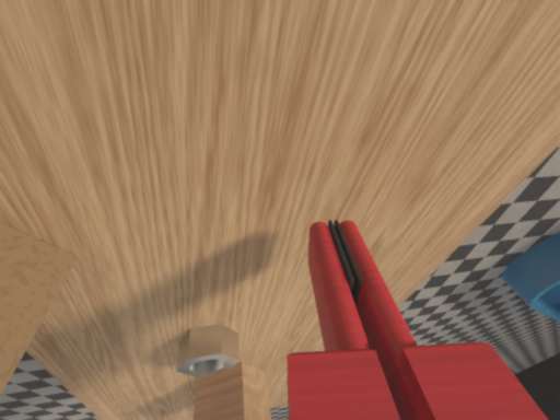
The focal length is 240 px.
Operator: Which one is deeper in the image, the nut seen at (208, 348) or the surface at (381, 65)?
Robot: It would be the nut seen at (208, 348).
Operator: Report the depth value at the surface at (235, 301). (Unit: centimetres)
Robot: Somewhere near 13.6 centimetres.
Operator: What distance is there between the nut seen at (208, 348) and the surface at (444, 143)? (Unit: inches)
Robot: My estimate is 6.0 inches.
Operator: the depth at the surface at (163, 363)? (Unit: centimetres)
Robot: 17.4 centimetres from the camera.
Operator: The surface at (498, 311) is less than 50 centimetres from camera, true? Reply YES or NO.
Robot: YES
